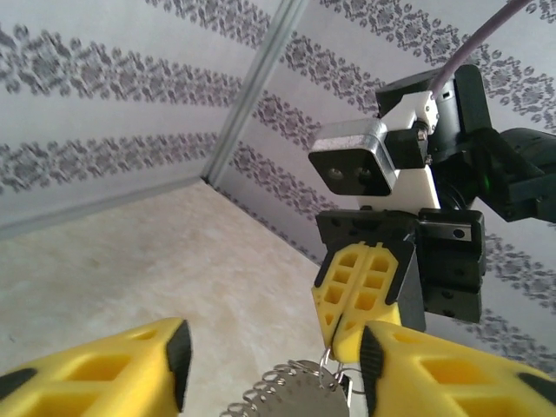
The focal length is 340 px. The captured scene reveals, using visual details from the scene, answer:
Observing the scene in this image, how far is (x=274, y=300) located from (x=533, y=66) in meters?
0.597

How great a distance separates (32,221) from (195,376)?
0.301 meters

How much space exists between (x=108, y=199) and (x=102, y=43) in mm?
261

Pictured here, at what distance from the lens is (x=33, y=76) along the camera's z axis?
1.204 feet

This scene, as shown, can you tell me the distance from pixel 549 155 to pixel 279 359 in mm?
378

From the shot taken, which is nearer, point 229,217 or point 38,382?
point 38,382

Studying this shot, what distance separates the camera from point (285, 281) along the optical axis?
0.624 meters

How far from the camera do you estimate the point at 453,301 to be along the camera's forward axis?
206 millimetres

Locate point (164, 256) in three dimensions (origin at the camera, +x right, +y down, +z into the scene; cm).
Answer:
(-16.4, 6.9, 52.0)

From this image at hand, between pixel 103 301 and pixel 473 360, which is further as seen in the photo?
pixel 103 301

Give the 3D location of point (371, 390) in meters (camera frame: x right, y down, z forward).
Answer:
(0.025, 0.045, 0.085)

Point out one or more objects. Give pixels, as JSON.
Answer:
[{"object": "keyring", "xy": [291, 395]}]

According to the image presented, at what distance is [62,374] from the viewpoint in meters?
0.064

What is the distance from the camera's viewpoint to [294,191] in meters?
0.806

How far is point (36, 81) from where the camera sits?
372 mm

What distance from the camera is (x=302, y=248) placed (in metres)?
0.832

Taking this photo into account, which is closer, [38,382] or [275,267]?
[38,382]

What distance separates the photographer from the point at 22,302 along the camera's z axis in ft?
1.165
